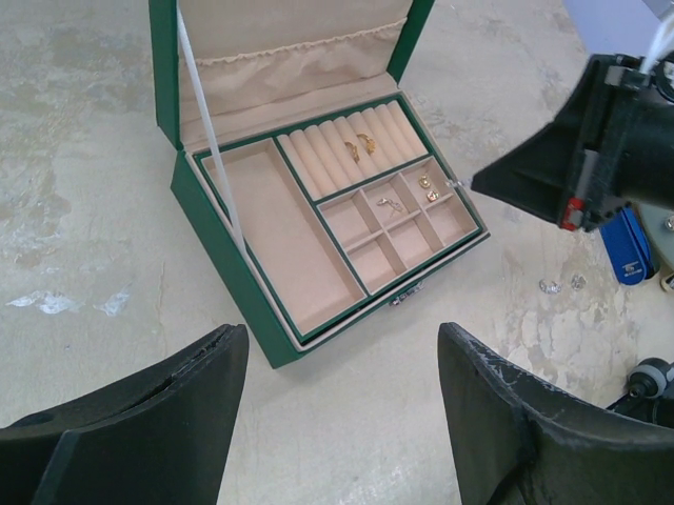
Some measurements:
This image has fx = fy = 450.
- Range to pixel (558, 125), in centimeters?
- Roughly 26.8 centimeters
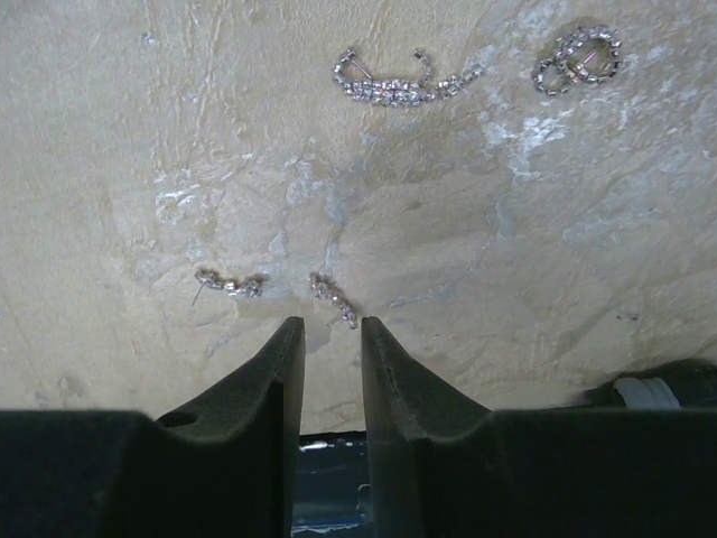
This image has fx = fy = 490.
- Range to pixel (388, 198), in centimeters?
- Roughly 16.3 centimeters
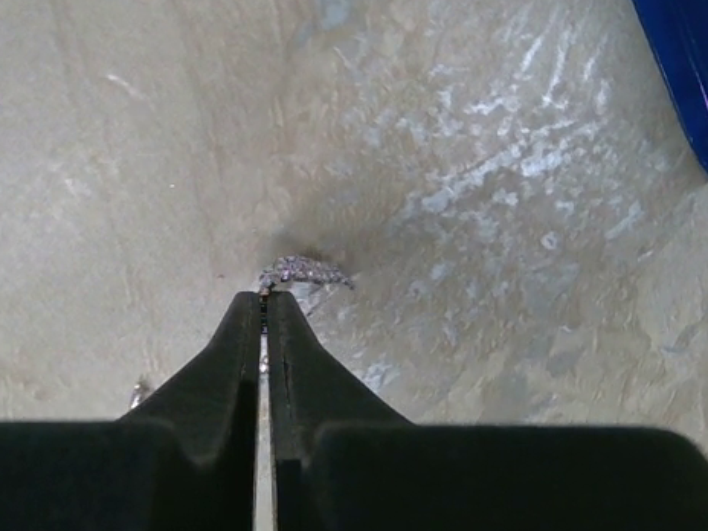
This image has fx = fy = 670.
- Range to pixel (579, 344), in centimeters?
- Roughly 17.5 centimeters
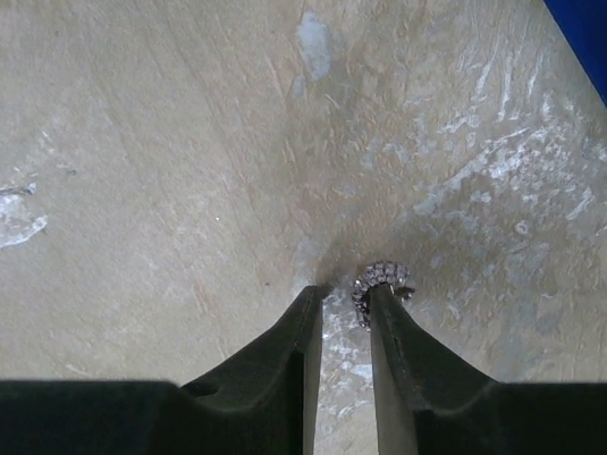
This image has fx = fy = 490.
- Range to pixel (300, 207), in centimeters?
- Roughly 14.5 centimeters
